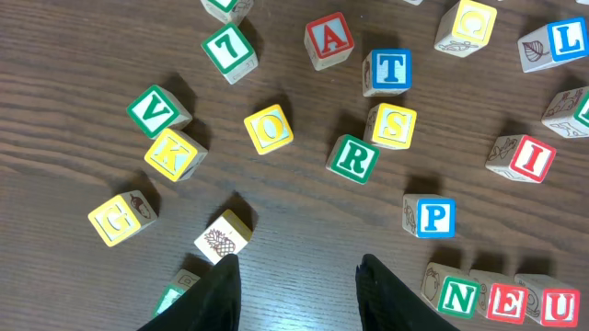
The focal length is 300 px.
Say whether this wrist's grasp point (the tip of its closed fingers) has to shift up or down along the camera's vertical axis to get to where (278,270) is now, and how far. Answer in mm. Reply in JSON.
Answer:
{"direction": "down", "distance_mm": 57}

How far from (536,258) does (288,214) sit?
22.5 centimetres

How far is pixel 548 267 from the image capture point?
26.4 cm

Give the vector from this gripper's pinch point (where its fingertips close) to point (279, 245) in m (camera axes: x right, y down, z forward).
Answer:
(-0.014, 0.034, 0.162)

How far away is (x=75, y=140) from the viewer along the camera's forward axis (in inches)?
9.81

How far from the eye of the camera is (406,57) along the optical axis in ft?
0.738

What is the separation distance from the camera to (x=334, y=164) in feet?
0.742

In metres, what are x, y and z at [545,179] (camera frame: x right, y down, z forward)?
(0.220, 0.012, 0.262)

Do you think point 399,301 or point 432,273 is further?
point 432,273

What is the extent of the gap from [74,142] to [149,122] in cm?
8.4

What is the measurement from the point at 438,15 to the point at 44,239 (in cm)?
38.7

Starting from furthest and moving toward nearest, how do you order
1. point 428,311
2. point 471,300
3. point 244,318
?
1. point 244,318
2. point 471,300
3. point 428,311

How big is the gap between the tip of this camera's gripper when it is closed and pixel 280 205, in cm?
16.1

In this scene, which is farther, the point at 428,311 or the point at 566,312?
the point at 566,312

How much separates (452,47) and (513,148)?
0.311 feet

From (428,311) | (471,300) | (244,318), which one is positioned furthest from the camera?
(244,318)

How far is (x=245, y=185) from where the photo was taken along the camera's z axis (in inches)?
10.01

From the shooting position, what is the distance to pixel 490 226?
26.2cm

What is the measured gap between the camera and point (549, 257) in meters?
0.264

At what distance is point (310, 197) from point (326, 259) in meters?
0.056

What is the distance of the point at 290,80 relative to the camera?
0.253 m

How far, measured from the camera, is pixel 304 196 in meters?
0.256

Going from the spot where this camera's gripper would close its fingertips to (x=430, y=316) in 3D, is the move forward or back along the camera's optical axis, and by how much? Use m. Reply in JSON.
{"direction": "back", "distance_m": 0.036}

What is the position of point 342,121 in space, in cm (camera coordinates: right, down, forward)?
(3.9, -3.7, 25.5)

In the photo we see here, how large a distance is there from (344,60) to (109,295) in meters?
0.284

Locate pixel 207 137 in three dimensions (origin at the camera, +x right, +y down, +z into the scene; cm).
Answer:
(-7.5, -2.4, 25.2)
